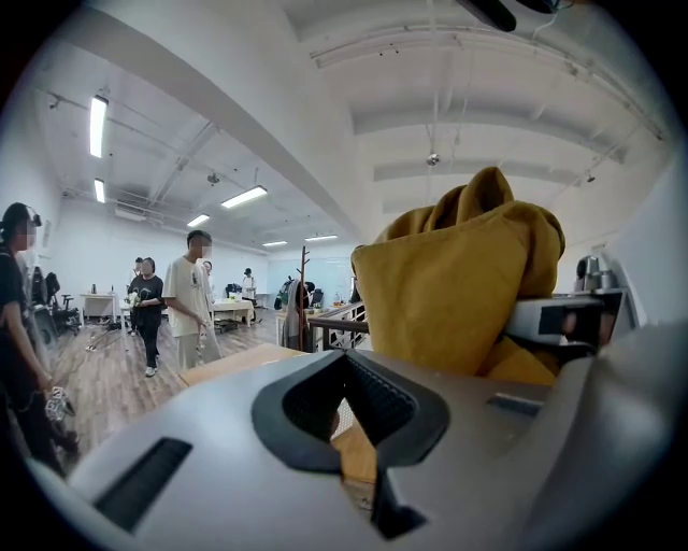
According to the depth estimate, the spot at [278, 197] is 3.8 m from the camera.
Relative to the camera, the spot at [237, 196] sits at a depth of 2.3 m.
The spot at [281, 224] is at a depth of 5.6 m.
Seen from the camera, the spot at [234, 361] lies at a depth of 0.9 m.
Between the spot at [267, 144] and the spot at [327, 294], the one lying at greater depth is the spot at [327, 294].
